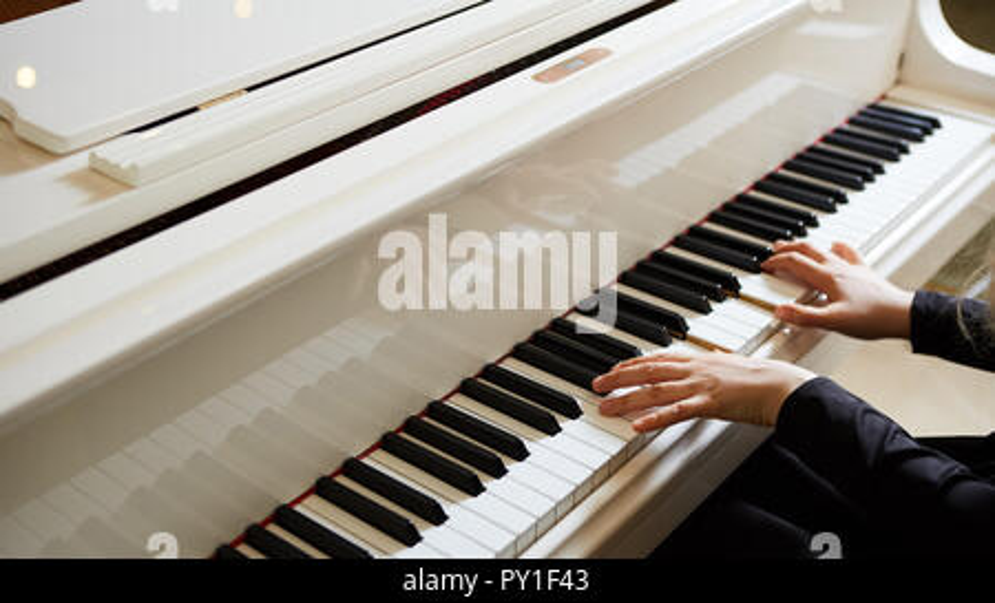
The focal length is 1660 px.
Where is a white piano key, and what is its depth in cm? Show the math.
Pixel: (449, 504)
Edge pixels: (376, 451), (514, 551)
Size in pixels = √((514 - 376)² + (551 - 451)²) = 170 px
True size ≈ 12.0 cm
Depth = focal length · true size / size in pixels = 1660 · 12.0 / 170 = 117.2 cm
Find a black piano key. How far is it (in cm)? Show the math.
Pixel: (456, 447)
Edge pixels: (405, 422), (507, 471)
Size in pixels = √((507 - 405)² + (471 - 422)²) = 113 px
True size ≈ 8.3 cm
Depth = focal length · true size / size in pixels = 1660 · 8.3 / 113 = 121.9 cm
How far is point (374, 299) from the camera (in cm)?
118.0
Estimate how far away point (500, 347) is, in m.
1.32
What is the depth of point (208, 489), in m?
1.13
